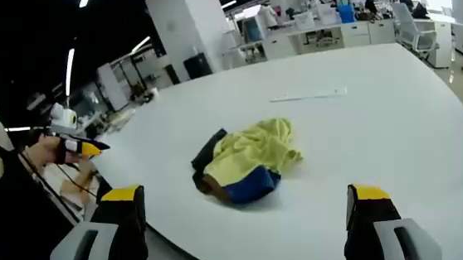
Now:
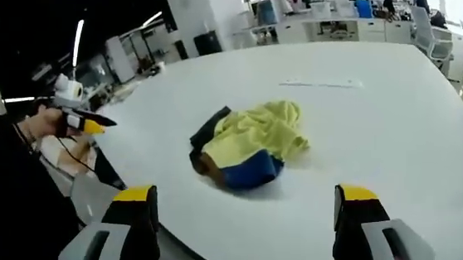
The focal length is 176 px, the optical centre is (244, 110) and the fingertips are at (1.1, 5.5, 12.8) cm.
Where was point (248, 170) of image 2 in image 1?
[248, 186]
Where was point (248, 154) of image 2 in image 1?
[247, 171]
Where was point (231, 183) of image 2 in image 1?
[234, 199]
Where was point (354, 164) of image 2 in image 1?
[347, 168]
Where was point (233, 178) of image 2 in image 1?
[235, 194]
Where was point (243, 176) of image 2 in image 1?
[244, 191]
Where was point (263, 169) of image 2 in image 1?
[262, 183]
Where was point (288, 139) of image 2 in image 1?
[282, 153]
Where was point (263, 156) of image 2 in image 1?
[261, 171]
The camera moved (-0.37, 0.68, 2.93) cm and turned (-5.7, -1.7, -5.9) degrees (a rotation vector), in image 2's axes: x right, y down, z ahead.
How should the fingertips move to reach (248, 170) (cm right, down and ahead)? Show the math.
In image 1: (248, 186)
Lens distortion: small
Corrected for the turn = (248, 186) rotated by (5.7, 1.7, 5.9) degrees = (246, 166)
Parallax in y = 166 - 170 = -4 px, too small to triangulate
Depth ≈ 31.3 cm
Right of the camera ≈ 0.7 cm
Down from the camera ≈ 11.2 cm
Offset = (right, down, depth) - fingertips = (0.7, 11.2, 31.3) - (1.1, 5.5, 12.8) = (-0.4, 5.7, 18.5) cm
If I closed now, would that point be between the fingertips? no
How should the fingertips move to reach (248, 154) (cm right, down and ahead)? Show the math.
In image 1: (247, 171)
Lens distortion: small
Corrected for the turn = (247, 171) rotated by (5.7, 1.7, 5.9) degrees = (247, 152)
Parallax in y = 152 - 154 = -2 px, too small to triangulate
Depth ≈ 36.4 cm
Right of the camera ≈ 0.8 cm
Down from the camera ≈ 9.3 cm
Offset = (right, down, depth) - fingertips = (0.8, 9.3, 36.4) - (1.1, 5.5, 12.8) = (-0.3, 3.8, 23.6) cm
If I closed now, would that point be between the fingertips? no
